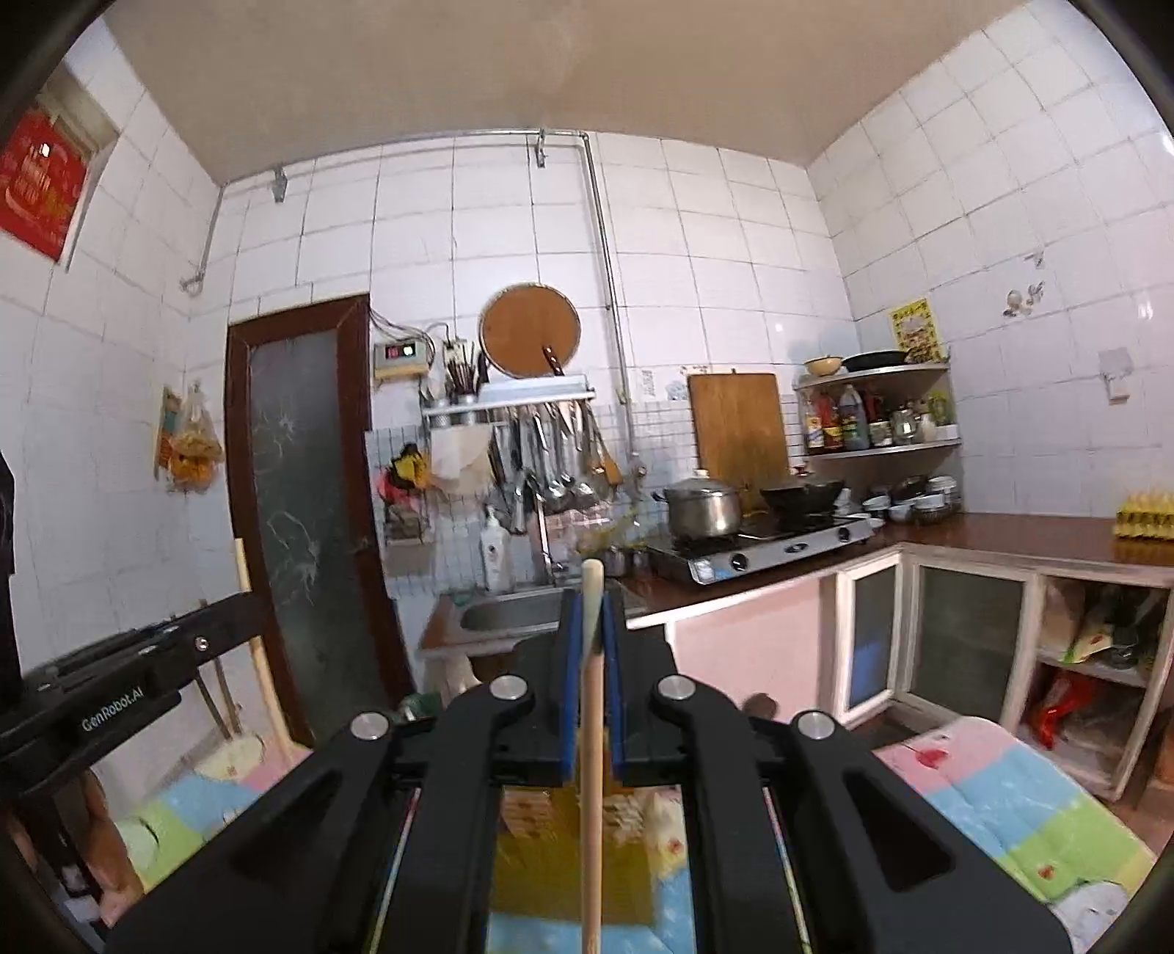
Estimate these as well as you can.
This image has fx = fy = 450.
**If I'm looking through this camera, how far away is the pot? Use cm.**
The range from the camera to the pot is 133 centimeters.

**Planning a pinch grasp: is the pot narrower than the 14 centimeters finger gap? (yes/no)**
no

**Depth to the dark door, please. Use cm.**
In this image, the depth of the dark door is roughly 144 centimeters.

